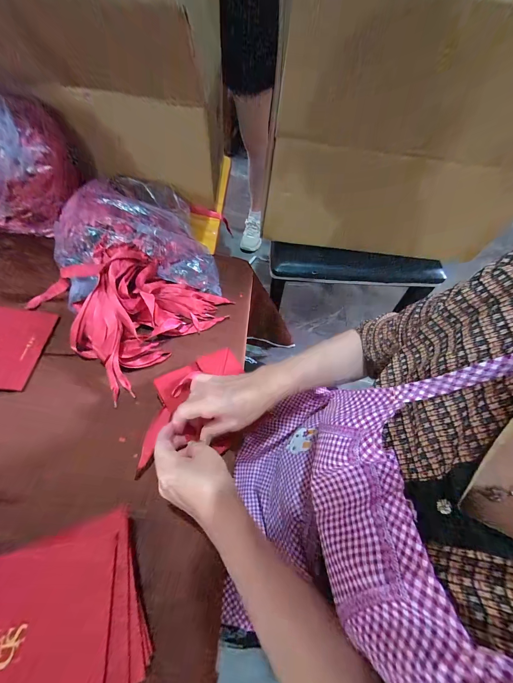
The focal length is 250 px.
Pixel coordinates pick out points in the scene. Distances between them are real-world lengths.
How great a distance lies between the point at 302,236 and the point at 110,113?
0.55 meters

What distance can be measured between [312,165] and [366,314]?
2.252ft

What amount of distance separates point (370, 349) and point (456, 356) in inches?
6.18

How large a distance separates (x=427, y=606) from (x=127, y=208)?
69.2 cm

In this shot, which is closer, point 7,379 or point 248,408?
point 248,408

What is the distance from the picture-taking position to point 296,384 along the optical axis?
35.0cm

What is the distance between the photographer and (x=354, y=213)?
0.68 meters

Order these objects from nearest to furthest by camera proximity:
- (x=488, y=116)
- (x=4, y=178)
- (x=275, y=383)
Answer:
(x=275, y=383), (x=488, y=116), (x=4, y=178)

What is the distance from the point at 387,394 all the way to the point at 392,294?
872 mm

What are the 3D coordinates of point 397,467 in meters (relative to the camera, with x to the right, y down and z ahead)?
(0.125, 0.112, 0.221)

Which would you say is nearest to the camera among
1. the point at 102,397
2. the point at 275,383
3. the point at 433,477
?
the point at 433,477

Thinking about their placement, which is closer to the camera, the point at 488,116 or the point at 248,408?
the point at 248,408

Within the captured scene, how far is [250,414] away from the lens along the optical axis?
325 millimetres

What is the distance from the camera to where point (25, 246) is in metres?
0.53

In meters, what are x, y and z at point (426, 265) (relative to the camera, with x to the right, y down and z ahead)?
(0.461, -0.208, 0.678)

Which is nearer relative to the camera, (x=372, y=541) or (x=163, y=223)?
(x=372, y=541)

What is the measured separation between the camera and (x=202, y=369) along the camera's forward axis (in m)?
0.41

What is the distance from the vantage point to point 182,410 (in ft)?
1.01

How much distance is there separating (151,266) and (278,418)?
0.37 metres

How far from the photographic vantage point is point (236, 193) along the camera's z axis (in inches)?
58.10

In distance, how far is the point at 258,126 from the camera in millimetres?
795

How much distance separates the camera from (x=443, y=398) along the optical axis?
0.676ft

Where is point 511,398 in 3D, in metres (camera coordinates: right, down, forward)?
(0.171, 0.038, 0.167)
